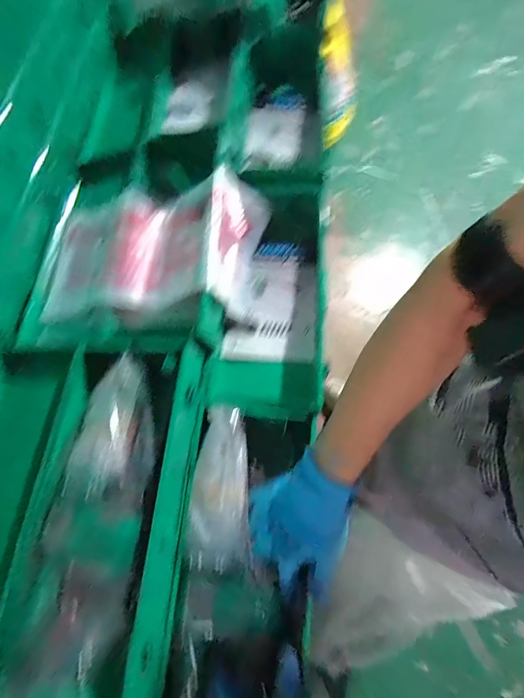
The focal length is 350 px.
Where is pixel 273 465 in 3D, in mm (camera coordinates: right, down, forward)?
(14, 146, 436)

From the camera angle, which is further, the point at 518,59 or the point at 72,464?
the point at 518,59

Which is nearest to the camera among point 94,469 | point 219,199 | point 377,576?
point 94,469

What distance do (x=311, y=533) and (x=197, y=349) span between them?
9.58 inches

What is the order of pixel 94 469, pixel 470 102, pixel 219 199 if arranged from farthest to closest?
pixel 470 102
pixel 219 199
pixel 94 469

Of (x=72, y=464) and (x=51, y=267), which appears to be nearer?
(x=72, y=464)

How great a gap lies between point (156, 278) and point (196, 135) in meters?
0.364

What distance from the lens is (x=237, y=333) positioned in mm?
528

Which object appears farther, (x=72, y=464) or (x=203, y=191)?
(x=203, y=191)

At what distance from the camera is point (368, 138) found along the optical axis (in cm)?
154.0

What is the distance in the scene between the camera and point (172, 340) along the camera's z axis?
1.402 ft

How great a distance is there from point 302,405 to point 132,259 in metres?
0.324

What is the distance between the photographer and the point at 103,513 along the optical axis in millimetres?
369

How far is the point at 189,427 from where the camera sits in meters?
0.431

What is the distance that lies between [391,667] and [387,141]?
1933 millimetres

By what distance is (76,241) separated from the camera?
0.563 metres

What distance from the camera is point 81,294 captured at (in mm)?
514

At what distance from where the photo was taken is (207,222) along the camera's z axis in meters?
0.510

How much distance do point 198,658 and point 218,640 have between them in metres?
0.027

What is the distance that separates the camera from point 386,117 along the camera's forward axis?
154.8cm

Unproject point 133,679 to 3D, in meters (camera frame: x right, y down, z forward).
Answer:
(-0.119, 0.304, 0.320)

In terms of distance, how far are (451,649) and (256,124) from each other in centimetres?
143.1

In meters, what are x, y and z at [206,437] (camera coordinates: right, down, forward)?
(-0.069, 0.112, 0.438)
